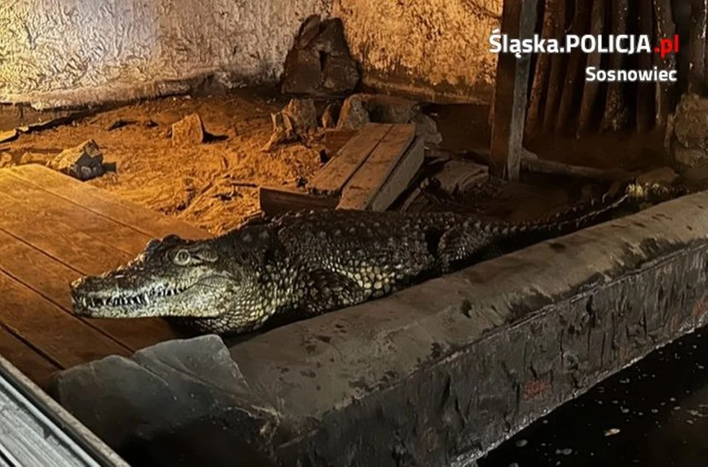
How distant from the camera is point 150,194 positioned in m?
5.72

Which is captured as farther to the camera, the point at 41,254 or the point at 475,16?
the point at 475,16

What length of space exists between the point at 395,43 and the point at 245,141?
102 inches

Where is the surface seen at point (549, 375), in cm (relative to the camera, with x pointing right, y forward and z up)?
(77, 310, -56)

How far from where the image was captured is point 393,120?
6.78 metres

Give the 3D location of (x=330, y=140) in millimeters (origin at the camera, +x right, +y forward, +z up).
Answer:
(-192, 6383, 755)

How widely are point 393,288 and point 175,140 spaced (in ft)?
12.9

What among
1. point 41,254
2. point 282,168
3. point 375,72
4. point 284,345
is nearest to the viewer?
point 284,345

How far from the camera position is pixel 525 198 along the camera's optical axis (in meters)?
5.50

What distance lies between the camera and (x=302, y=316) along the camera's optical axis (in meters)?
3.38

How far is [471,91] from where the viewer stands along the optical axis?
803cm

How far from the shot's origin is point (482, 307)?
2.76 meters

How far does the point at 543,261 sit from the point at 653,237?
70cm

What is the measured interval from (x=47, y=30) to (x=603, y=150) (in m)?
5.32

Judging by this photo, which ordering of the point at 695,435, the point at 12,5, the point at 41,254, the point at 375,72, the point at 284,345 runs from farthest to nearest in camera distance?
1. the point at 375,72
2. the point at 12,5
3. the point at 41,254
4. the point at 695,435
5. the point at 284,345

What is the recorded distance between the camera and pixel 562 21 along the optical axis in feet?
20.7

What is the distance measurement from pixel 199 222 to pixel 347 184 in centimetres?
100

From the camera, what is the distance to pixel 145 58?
8492 millimetres

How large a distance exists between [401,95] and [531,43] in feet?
10.8

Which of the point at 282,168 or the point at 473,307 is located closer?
the point at 473,307

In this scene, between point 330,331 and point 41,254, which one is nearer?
point 330,331

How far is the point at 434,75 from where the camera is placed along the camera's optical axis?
837 cm

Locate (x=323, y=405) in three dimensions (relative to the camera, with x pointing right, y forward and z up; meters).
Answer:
(-0.09, 2.26, -0.49)
